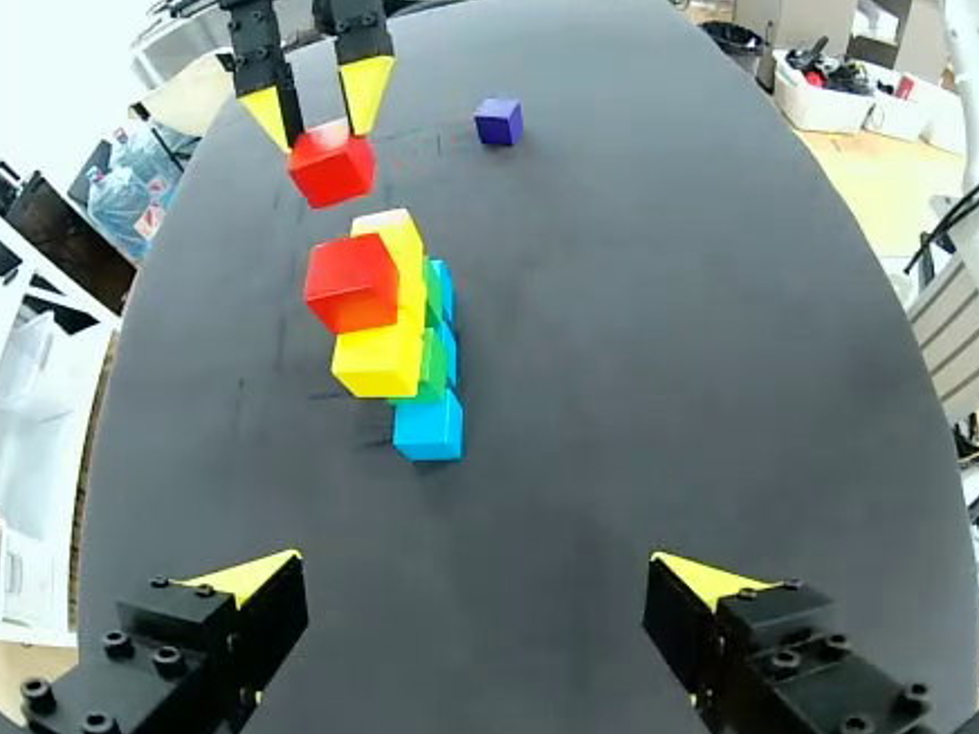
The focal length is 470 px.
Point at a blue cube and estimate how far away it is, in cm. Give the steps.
Pixel: (429, 427)
Opposite edges: (427, 405), (427, 461)
Size in pixels = 461 - 405 = 56 px
True size ~ 3.1 cm
Depth = focal length * true size / size in pixels = 470 * 3.1 / 56 = 26.0 cm
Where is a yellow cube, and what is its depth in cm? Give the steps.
Pixel: (373, 360)
Opposite edges: (335, 347), (421, 347)
Size in pixels = 421 - 335 = 86 px
True size ~ 3.8 cm
Depth = focal length * true size / size in pixels = 470 * 3.8 / 86 = 20.8 cm
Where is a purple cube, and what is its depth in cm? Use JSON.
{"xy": [499, 117], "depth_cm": 34.2}
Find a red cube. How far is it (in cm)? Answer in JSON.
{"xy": [349, 292], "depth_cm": 17.8}
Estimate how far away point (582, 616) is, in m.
0.21
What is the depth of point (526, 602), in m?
0.22
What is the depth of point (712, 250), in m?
0.29
